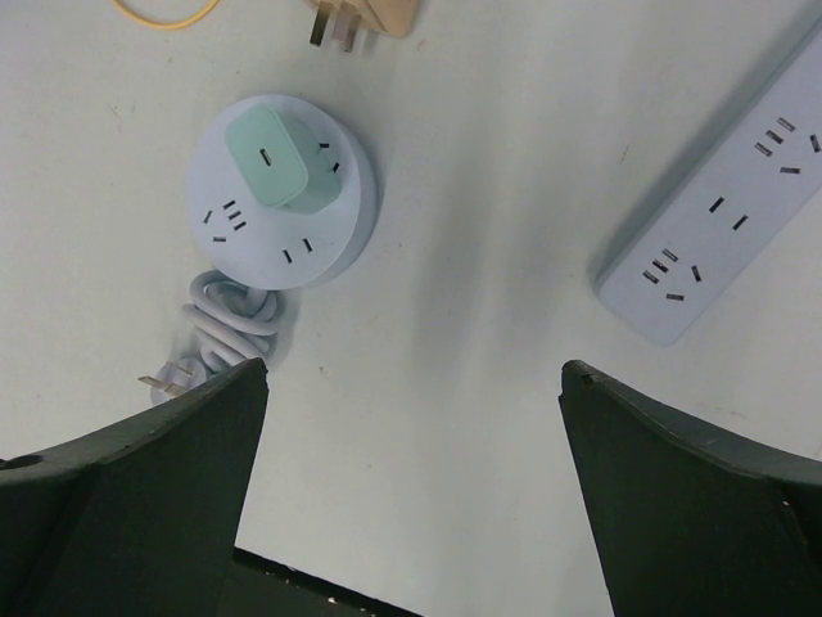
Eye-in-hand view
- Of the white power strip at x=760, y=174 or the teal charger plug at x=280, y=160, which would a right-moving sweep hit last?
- The white power strip.
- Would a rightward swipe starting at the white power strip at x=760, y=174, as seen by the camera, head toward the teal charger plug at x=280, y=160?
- No.
